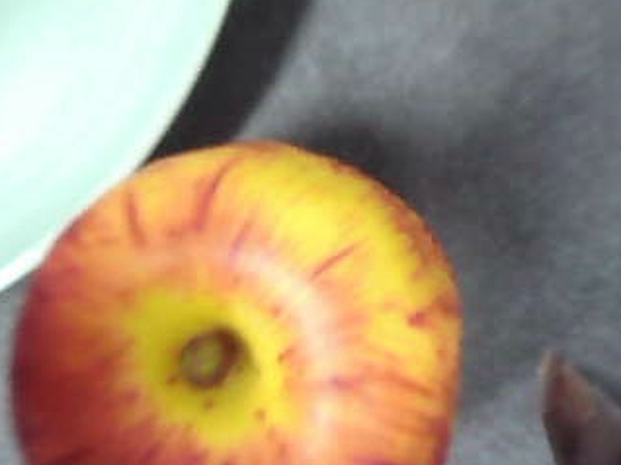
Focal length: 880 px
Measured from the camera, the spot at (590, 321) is 18.1 centimeters away.
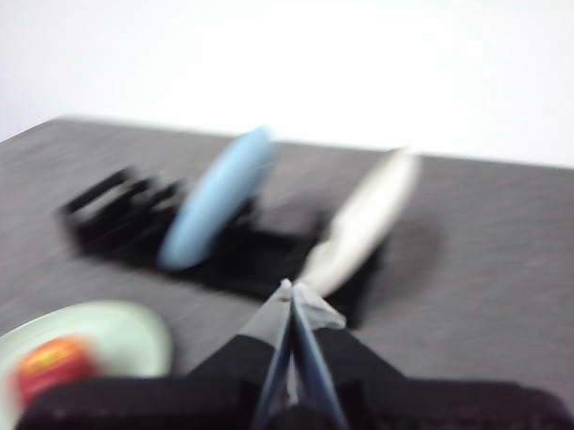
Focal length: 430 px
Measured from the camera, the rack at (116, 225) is 58.3 centimeters away.
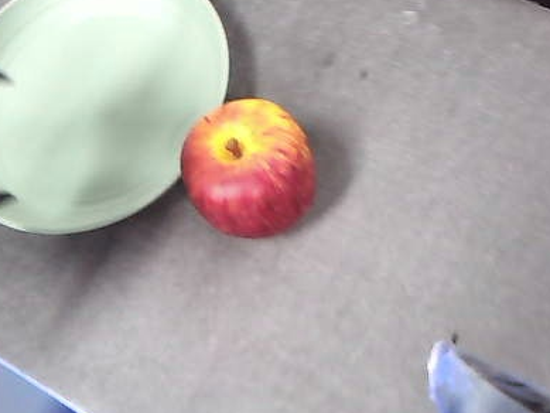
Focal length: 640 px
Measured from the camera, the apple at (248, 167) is 31.8 centimeters away.
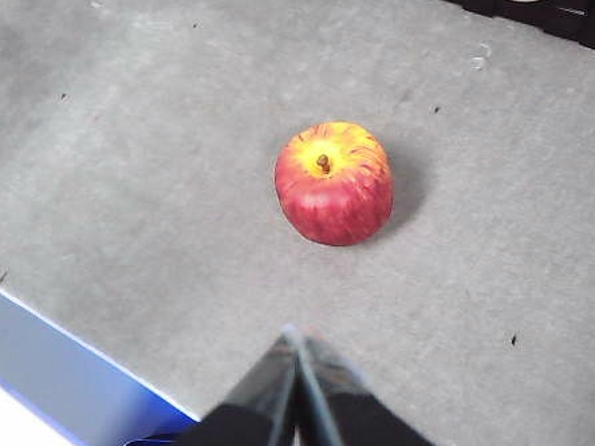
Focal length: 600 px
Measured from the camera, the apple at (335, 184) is 33.8 centimeters away.
